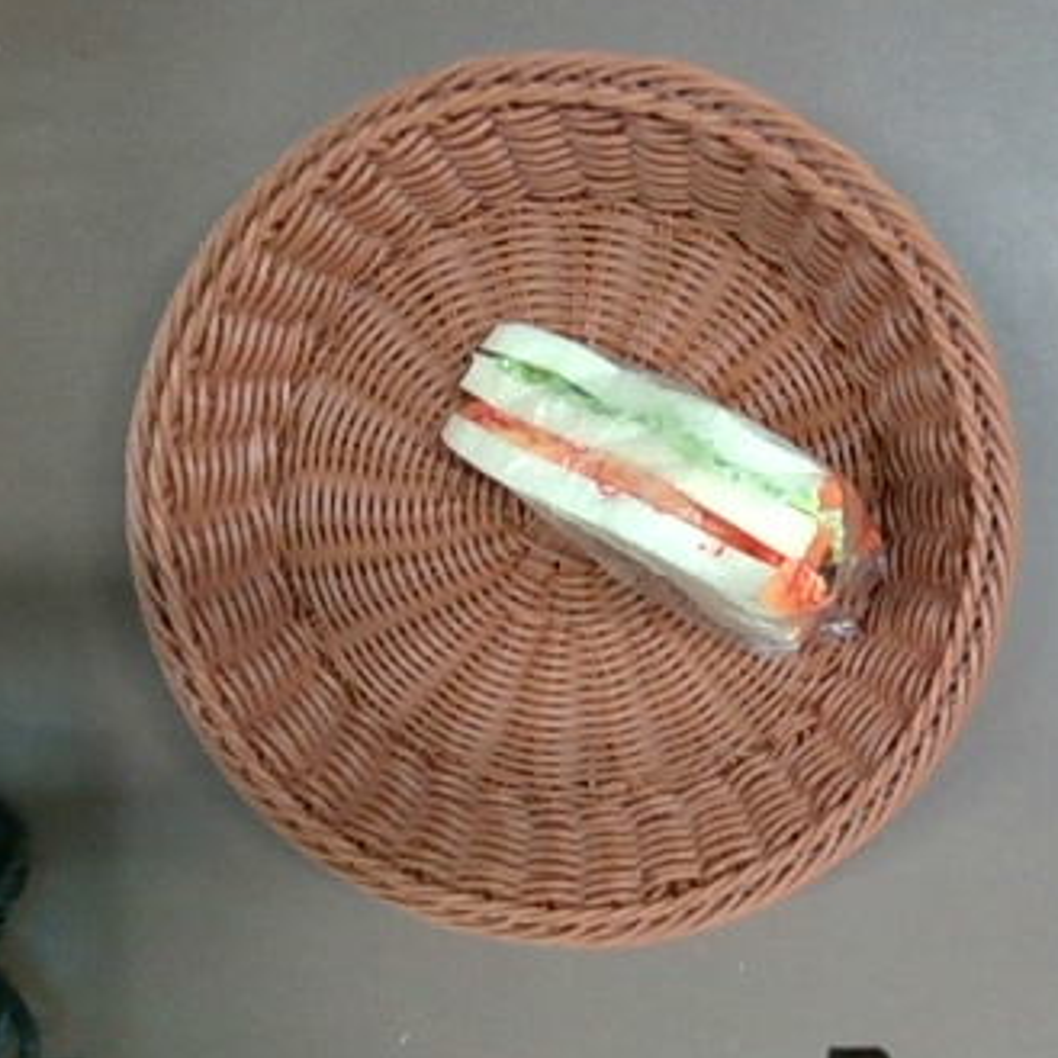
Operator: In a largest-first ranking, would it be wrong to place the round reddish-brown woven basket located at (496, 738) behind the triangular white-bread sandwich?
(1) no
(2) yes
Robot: 2
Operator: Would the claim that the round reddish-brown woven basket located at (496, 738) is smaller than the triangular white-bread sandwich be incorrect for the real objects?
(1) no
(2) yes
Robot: 2
